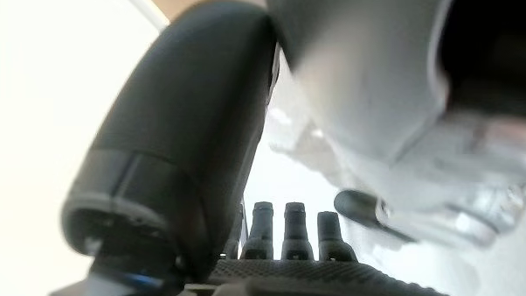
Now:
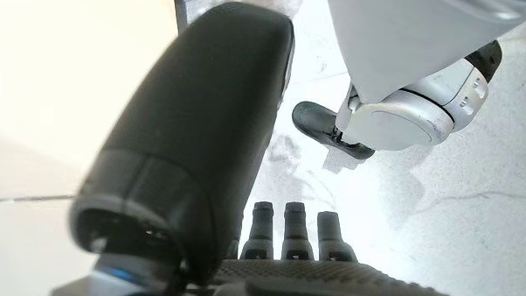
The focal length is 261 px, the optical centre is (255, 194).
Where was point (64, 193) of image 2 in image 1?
out of view
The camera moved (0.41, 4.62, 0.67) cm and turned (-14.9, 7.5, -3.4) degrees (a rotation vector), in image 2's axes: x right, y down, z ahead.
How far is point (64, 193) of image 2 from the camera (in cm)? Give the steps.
Same point in image 1: out of view, so can't triangulate
Depth by eye ≈ 31.6 cm
